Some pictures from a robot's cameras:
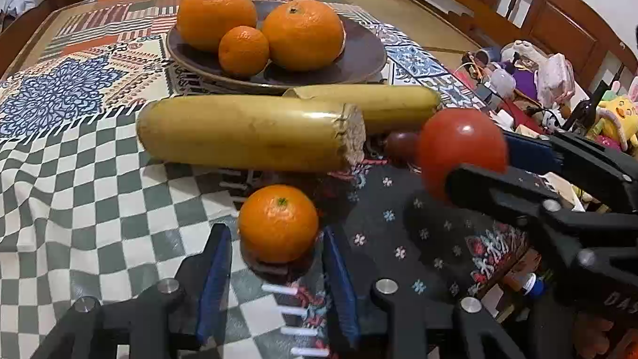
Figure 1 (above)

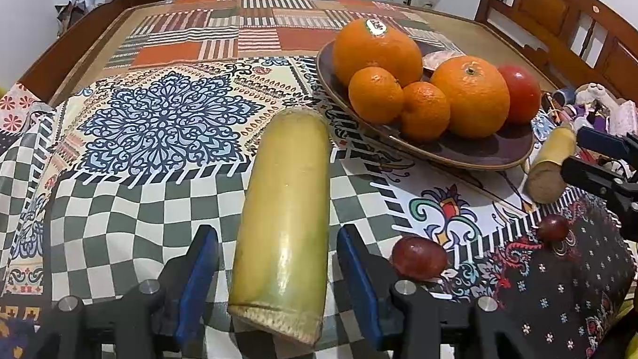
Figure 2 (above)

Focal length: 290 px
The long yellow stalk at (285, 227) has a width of thirty-five millimetres.
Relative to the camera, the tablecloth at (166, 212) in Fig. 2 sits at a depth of one hundred forty-four millimetres.
